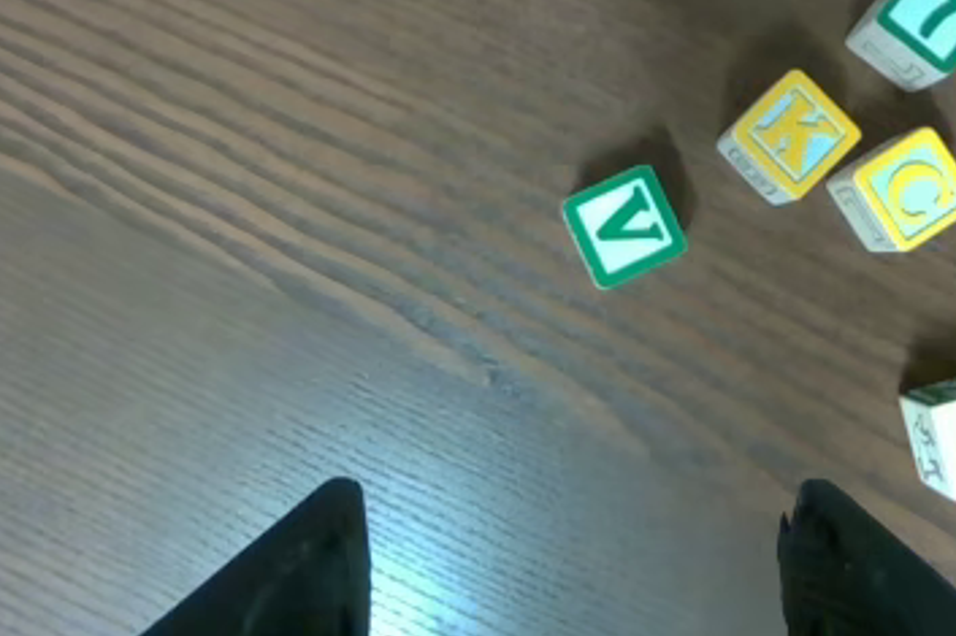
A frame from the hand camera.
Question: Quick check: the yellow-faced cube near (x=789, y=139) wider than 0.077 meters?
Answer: No.

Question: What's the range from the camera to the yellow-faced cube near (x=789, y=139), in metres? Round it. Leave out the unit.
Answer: 0.27

